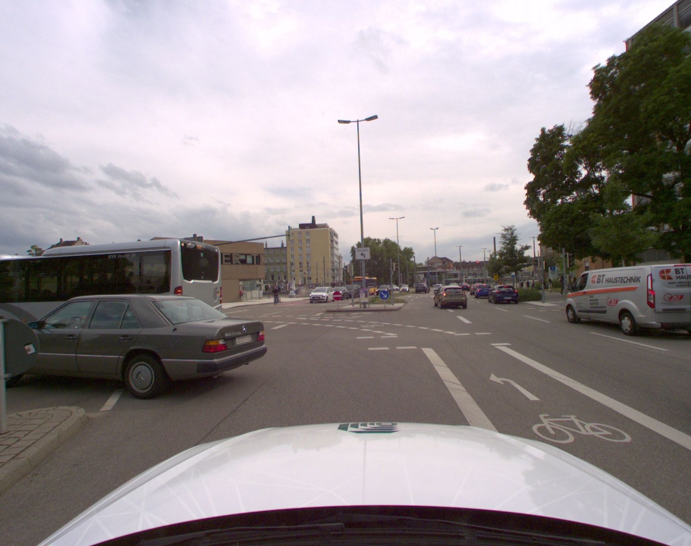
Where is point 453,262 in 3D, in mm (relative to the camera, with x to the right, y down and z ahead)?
(23071, -2254, 76507)

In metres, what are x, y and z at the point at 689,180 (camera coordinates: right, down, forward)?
(22.36, -5.92, 22.71)

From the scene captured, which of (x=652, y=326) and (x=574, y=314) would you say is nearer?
(x=652, y=326)

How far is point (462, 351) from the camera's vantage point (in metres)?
8.01

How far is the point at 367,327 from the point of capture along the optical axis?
1331 cm

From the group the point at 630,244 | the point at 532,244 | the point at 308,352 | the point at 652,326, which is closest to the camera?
the point at 308,352

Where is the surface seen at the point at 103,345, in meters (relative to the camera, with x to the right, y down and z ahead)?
(-3.43, 1.02, 5.31)

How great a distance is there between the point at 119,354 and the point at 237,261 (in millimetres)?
42351

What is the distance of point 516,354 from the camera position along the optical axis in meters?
7.48

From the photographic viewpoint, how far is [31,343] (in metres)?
3.94

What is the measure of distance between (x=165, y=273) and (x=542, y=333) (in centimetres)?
1248

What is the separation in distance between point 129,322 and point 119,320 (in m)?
0.14

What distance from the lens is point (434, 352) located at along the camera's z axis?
8.00 meters

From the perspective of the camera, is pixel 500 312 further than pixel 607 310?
Yes

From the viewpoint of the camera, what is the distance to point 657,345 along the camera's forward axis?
26.4ft

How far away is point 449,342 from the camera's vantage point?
30.1 feet

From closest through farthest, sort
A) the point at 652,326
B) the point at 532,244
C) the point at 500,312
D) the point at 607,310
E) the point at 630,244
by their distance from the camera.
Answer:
the point at 652,326, the point at 607,310, the point at 630,244, the point at 500,312, the point at 532,244

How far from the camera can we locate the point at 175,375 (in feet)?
16.4

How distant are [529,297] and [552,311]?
1136 centimetres

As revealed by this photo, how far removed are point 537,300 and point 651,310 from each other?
2071cm

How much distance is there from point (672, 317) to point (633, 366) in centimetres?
397

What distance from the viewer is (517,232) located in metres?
33.8

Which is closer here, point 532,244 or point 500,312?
point 500,312
